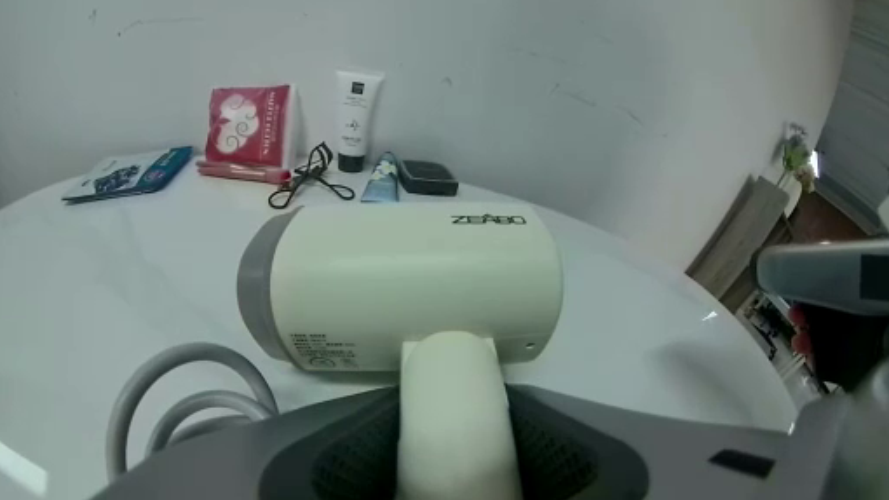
From the viewpoint of this photo, the barrel located at <410, 291> is nine centimetres away.
The width across the barrel located at <410, 291> works out to five centimetres.
